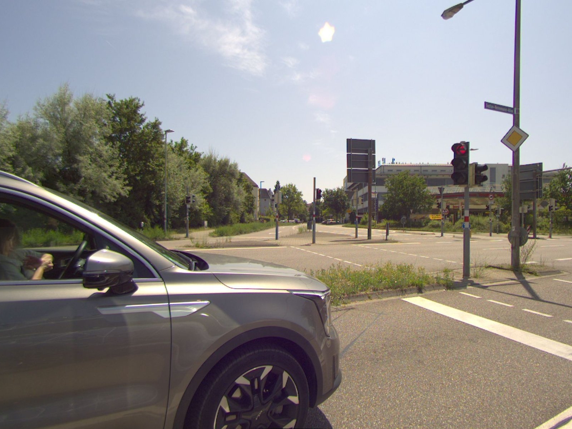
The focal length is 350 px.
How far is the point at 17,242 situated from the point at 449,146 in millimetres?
9718

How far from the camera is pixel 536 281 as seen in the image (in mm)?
8319

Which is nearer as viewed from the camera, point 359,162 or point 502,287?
point 502,287

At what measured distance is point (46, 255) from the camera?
2.86 meters

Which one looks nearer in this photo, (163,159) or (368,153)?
(368,153)

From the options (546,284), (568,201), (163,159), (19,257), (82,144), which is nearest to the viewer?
(19,257)

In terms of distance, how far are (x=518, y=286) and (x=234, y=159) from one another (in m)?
39.9

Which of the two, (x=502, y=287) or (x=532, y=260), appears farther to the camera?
(x=532, y=260)

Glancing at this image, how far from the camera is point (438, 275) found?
331 inches

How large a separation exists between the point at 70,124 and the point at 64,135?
4.64 ft

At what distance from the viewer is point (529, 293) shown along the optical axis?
280 inches

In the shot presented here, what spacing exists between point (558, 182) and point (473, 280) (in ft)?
178

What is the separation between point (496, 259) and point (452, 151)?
5123mm

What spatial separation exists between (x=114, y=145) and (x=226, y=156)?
22241 mm

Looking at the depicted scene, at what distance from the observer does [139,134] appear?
84.7ft

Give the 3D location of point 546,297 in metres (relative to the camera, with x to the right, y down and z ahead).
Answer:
(5.07, 1.56, 6.77)

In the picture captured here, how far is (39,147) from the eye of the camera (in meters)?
20.3

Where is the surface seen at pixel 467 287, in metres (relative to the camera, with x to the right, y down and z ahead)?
(3.96, 1.53, 7.61)

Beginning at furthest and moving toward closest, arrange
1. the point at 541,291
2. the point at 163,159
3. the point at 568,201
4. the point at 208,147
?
the point at 568,201 > the point at 208,147 > the point at 163,159 > the point at 541,291

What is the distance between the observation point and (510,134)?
10.8 m

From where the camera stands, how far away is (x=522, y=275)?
30.7 feet

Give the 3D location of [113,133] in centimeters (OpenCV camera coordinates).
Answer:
(-1282, -580, 2640)

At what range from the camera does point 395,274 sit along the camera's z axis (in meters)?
7.38
